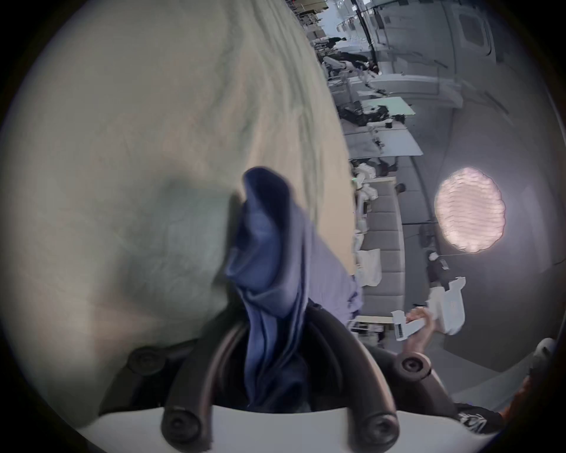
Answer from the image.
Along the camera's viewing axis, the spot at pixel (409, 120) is 4.02 m out.
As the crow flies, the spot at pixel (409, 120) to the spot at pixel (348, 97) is 3.17 m.
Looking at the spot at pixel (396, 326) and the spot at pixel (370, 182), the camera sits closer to the spot at pixel (396, 326).
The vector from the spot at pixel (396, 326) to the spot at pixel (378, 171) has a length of 3.91 m.
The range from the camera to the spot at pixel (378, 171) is 3.35 m.
